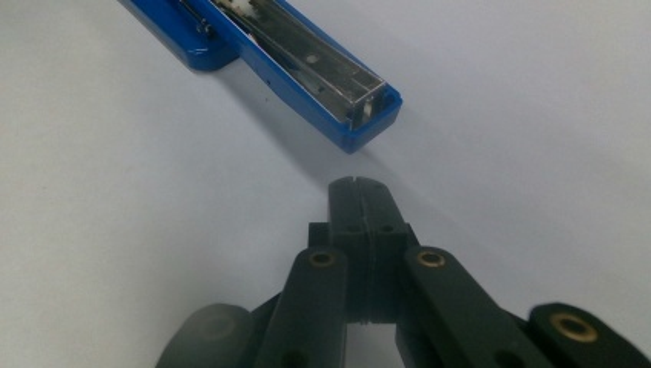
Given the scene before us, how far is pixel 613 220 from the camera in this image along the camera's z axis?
0.422 feet

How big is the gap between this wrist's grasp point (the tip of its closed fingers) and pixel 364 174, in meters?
0.025

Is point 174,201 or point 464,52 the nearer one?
point 174,201

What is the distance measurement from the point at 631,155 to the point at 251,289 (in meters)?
0.166

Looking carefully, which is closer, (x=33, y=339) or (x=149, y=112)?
(x=33, y=339)

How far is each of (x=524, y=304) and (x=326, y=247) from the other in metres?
0.083

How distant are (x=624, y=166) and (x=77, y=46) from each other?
25.1 cm

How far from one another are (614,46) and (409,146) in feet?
0.417

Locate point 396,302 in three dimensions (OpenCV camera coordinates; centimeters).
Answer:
(1.7, 2.8, 7.8)

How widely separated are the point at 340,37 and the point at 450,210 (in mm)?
100

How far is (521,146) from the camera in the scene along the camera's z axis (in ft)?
0.464

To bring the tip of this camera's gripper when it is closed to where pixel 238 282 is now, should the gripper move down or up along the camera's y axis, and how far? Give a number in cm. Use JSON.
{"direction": "down", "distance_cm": 2.8}

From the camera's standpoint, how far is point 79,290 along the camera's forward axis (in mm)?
112

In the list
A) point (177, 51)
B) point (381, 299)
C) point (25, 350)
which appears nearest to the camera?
point (381, 299)

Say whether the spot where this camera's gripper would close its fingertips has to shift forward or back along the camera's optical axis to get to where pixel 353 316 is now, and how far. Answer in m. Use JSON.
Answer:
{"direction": "back", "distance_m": 0.033}

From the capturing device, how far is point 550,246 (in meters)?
0.123

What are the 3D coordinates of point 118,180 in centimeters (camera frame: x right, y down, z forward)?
(-8.0, -0.1, 12.9)

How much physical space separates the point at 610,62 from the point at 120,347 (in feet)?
0.793

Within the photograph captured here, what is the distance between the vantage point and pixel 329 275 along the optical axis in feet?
0.216

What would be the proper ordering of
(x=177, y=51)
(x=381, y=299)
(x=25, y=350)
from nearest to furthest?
(x=381, y=299) < (x=25, y=350) < (x=177, y=51)

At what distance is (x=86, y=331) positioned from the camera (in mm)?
107

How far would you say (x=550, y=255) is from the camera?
4.79 inches

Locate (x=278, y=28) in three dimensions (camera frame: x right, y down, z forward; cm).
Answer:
(-1.7, -5.5, 11.9)

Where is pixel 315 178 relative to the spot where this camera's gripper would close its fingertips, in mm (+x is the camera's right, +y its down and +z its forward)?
(-13, -8, 20)

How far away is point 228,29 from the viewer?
12.5cm

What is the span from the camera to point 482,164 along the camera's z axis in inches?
5.40

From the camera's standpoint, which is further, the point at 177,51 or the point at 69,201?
the point at 177,51
